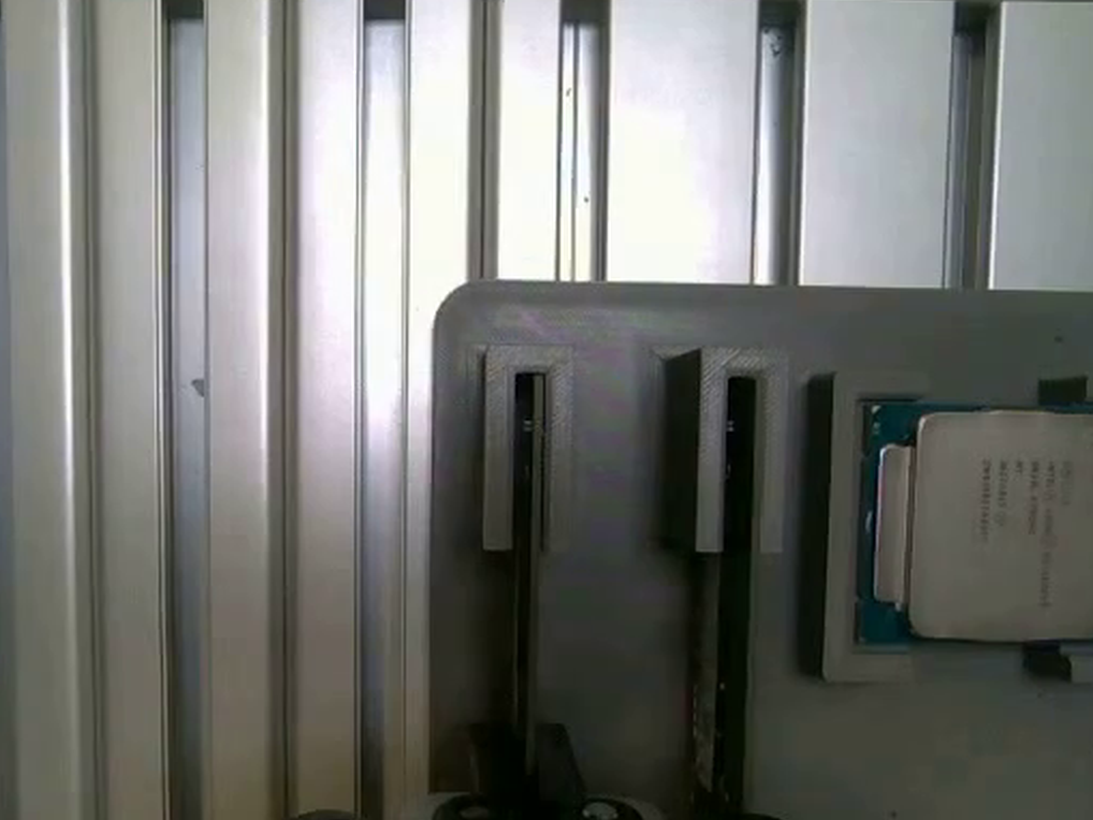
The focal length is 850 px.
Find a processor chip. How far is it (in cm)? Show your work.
Location: (999, 524)
Edges: (1008, 641), (1022, 411)
Size in pixels = sqrt((1022 - 1008)^2 + (641 - 411)^2) = 230 px
True size ≈ 4.2 cm
Depth = focal length * true size / size in pixels = 850 * 4.2 / 230 = 15.5 cm
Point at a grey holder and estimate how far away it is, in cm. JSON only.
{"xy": [625, 612], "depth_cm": 16.5}
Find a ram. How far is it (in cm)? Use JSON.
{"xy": [525, 591], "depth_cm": 14.8}
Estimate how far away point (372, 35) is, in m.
0.170
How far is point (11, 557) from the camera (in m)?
0.172
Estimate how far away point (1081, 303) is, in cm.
16.4
